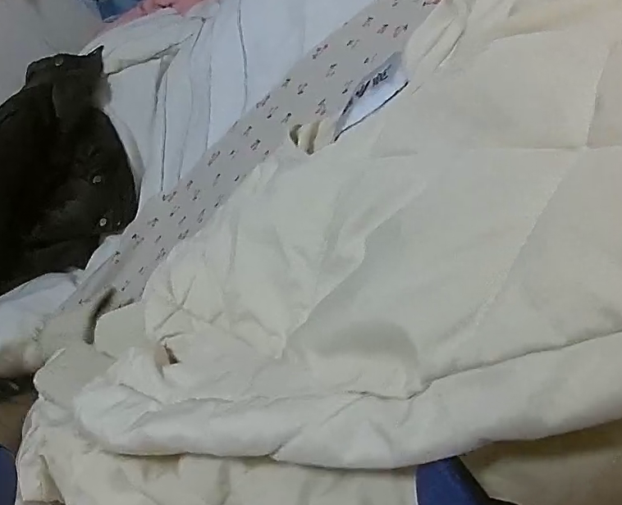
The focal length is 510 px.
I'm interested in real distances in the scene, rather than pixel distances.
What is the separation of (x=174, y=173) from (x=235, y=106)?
0.395ft

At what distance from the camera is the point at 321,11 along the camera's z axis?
1.617 ft

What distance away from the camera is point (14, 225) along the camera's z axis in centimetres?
61.9

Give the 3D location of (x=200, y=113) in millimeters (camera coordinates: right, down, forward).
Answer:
(-131, -175, 603)

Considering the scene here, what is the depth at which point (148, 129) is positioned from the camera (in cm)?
70.0

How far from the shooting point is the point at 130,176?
66.9cm

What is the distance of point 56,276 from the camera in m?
0.64

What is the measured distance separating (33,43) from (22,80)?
11.8 cm

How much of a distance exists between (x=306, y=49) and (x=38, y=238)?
1.465ft

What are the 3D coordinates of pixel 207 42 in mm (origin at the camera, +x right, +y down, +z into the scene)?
(-136, -304, 670)

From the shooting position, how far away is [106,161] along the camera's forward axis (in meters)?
0.67

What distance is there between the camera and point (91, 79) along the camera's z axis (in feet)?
2.35

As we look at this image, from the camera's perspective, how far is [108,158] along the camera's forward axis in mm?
668

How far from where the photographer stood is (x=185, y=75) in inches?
26.97

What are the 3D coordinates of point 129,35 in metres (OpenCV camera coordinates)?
(-0.296, -0.386, 0.783)
